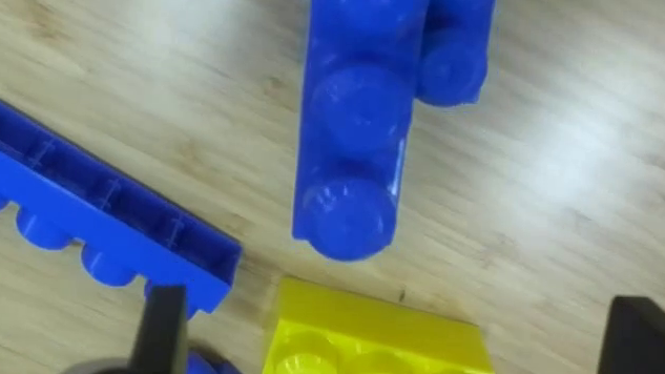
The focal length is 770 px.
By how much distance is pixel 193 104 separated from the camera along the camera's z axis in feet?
1.047

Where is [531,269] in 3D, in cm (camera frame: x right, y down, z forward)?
(8.8, 3.7, 35.4)

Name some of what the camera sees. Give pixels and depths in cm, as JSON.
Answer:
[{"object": "small yellow brick", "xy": [381, 336], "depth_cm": 32.9}]

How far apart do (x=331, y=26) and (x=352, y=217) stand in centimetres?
5.3

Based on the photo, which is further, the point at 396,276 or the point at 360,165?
the point at 396,276

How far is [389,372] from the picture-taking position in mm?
313

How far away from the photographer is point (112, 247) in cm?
30.8

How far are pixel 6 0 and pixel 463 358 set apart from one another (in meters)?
0.240

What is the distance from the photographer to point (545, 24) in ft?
1.015

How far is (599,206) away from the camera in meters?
0.342

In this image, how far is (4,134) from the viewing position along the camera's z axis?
1.013ft

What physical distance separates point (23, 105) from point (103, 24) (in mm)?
51

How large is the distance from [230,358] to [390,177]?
18.3cm

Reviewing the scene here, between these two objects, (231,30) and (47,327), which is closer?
(231,30)

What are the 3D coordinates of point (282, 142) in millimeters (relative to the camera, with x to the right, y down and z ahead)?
(-22, -19, 327)

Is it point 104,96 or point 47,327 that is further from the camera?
point 47,327

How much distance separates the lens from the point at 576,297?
0.360 meters

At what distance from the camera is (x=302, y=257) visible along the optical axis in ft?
1.144
